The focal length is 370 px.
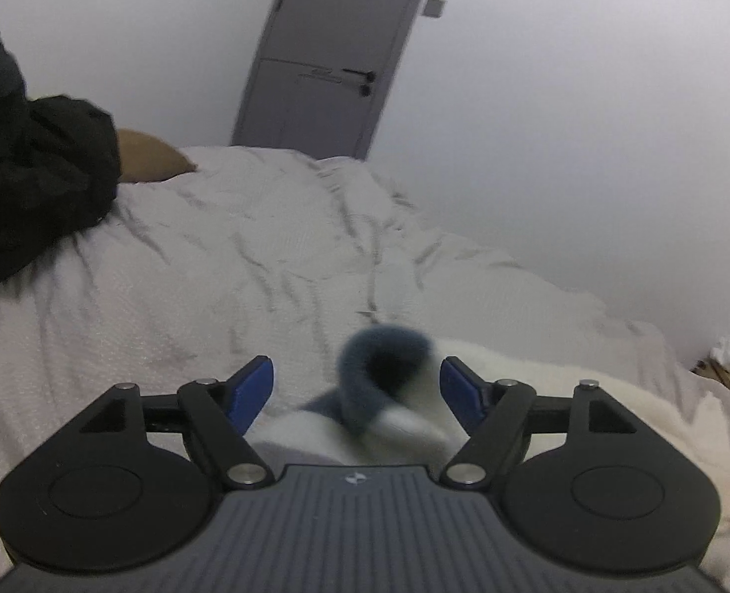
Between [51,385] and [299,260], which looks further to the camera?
[299,260]

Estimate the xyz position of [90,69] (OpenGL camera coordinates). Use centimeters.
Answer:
(-119.6, 96.6, -104.5)

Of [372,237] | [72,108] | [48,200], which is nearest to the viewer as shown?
[48,200]

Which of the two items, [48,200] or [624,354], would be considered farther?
[624,354]

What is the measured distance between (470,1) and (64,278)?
156.3cm

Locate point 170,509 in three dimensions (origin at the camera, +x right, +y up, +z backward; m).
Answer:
(-0.031, -0.035, -0.047)

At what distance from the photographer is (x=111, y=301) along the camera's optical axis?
290 millimetres

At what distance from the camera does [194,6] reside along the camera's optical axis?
1.23 m

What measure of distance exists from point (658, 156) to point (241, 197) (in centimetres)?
125.8

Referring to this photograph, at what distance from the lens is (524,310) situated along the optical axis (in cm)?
63.1

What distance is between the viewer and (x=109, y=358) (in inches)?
9.56

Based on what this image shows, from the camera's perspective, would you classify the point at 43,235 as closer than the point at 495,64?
Yes

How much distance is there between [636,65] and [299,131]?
4.917 feet

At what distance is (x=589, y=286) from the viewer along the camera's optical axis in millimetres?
1119

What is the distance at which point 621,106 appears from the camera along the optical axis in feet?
2.97

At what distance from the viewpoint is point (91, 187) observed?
36.6cm

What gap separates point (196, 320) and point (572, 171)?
1.22 meters

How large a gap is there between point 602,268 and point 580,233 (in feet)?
0.48

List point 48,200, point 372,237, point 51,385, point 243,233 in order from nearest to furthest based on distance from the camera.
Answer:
point 51,385 → point 48,200 → point 243,233 → point 372,237

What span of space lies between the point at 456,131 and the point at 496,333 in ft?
3.29

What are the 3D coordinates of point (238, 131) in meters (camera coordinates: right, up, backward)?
(-0.710, 0.920, -1.848)

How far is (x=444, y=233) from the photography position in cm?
86.3

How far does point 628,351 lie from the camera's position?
2.044ft
